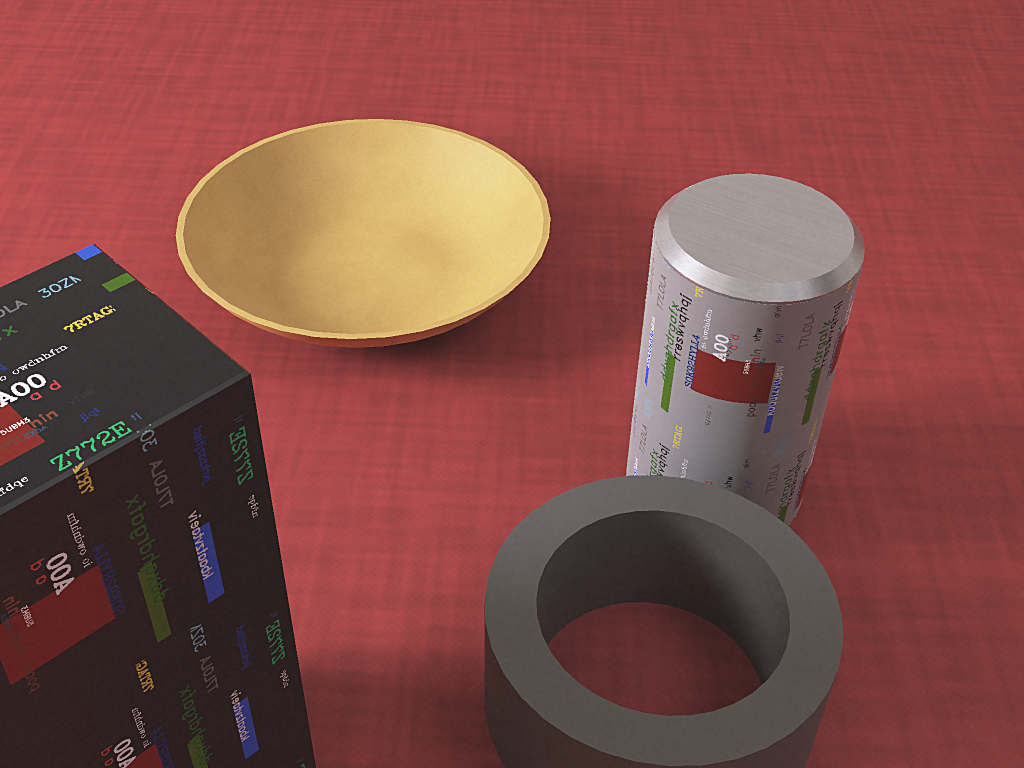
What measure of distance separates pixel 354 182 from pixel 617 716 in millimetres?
332

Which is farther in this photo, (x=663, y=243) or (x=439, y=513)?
(x=439, y=513)

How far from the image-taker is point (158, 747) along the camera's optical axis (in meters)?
0.319

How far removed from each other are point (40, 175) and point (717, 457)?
38.4cm

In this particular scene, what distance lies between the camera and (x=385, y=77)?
70.4 cm

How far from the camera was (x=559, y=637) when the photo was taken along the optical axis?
43.3 cm

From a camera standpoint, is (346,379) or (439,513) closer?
(439,513)

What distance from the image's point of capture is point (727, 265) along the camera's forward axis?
38.6cm

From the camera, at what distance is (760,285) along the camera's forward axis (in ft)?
1.248

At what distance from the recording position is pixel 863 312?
563 millimetres

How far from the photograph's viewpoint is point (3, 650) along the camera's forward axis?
262 millimetres

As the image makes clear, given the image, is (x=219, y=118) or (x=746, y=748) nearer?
(x=746, y=748)

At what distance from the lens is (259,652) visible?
329 millimetres

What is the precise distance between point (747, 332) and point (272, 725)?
0.180 meters

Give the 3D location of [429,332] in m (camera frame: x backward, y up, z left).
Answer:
(-0.504, 0.020, 0.033)

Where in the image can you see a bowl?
(363,231)

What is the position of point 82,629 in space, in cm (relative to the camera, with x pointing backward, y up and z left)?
(-27.6, -5.3, 9.3)

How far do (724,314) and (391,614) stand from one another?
0.507ft
